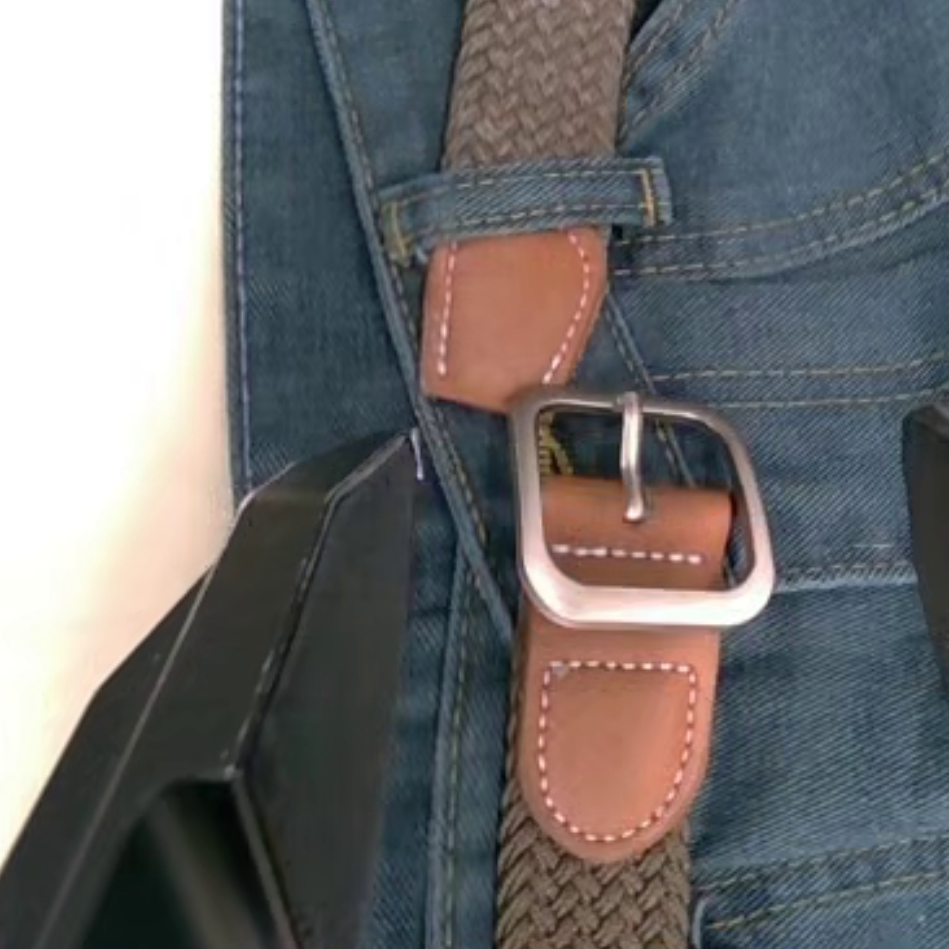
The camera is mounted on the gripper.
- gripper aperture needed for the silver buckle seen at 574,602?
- approximately 3.5 centimeters
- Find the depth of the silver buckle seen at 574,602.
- approximately 13.5 centimeters
